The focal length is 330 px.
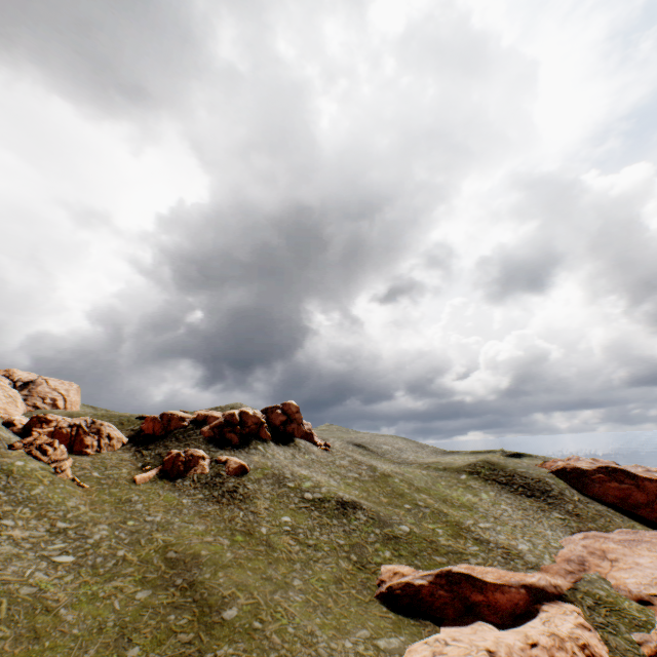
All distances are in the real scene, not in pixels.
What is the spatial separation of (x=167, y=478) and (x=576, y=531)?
56.6m

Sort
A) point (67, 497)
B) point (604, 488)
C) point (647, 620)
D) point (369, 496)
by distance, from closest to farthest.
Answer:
point (647, 620) < point (67, 497) < point (369, 496) < point (604, 488)

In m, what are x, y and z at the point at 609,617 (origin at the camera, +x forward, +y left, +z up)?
(28.94, -24.73, -25.46)

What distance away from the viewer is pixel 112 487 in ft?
131

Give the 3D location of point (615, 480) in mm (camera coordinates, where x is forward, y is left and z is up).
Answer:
(58562, -51151, -27177)

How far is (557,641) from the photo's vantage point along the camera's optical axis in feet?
77.8

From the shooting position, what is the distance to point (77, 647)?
2058cm

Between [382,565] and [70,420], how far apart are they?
1889 inches

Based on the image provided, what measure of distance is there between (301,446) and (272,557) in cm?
2939

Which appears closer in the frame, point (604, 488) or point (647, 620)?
point (647, 620)

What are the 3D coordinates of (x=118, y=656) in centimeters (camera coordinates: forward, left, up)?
(2045, 1307, -2042)

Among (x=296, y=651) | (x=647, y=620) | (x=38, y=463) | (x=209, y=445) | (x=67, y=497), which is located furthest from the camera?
(x=209, y=445)

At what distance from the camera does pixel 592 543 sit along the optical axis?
40.8 metres

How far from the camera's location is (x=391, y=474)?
2251 inches

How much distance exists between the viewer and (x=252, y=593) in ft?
86.1

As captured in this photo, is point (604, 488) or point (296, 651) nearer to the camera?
point (296, 651)

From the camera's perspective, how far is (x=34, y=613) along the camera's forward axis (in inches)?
864

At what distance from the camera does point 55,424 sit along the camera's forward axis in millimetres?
47531

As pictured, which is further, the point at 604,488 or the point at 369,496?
the point at 604,488

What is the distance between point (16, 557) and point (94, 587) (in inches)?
270

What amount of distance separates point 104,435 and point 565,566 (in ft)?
204

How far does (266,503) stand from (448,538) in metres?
22.4

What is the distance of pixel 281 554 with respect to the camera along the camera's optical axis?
3272 centimetres
